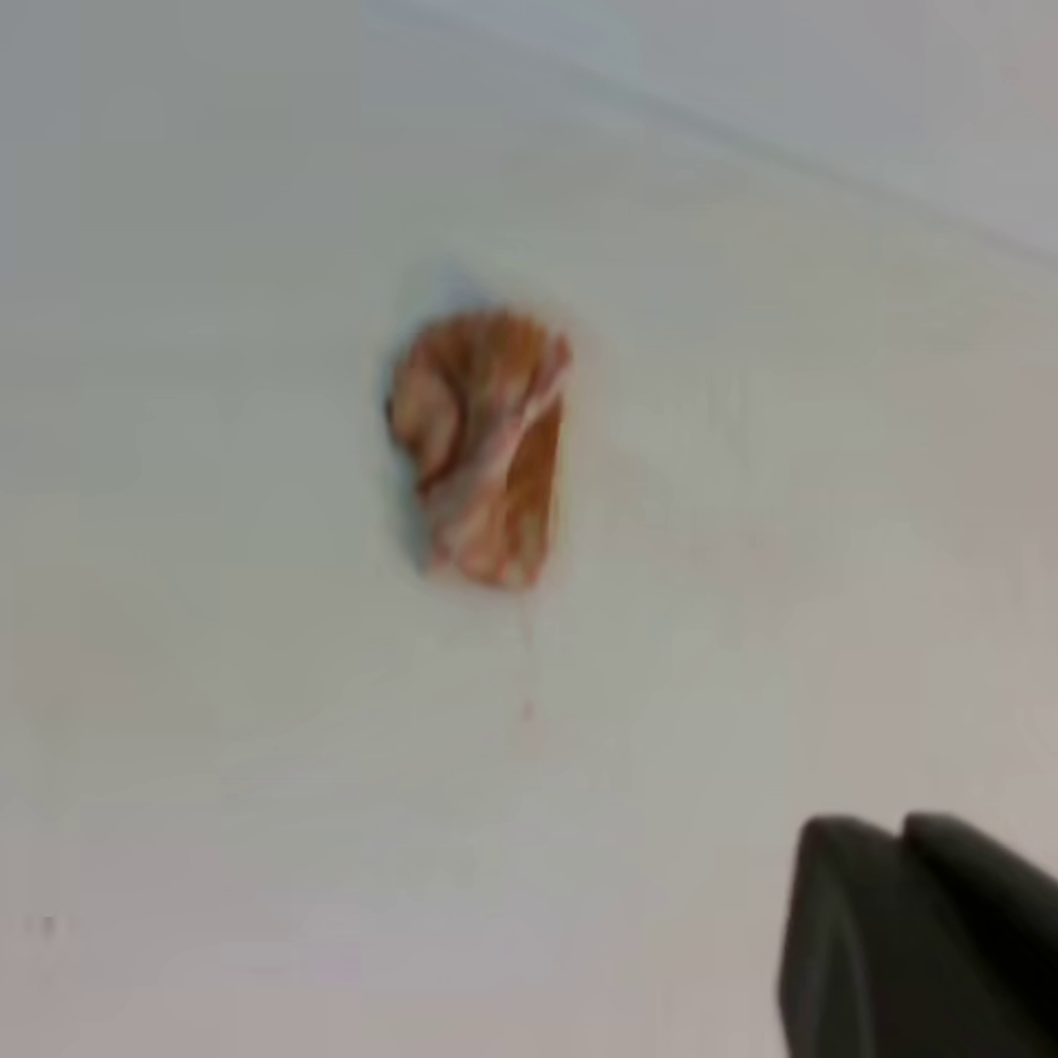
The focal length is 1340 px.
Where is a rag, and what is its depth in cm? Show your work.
Location: (481, 474)
Opposite edges: (456, 572), (488, 307)
Apparent size = √((488 - 456)² + (572 - 307)²) = 267 px
True size ≈ 10.2 cm
Distance = focal length × true size / apparent size = 1340 × 10.2 / 267 = 51.2 cm
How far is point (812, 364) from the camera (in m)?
0.512
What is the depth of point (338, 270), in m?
0.517
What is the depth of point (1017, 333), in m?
0.517
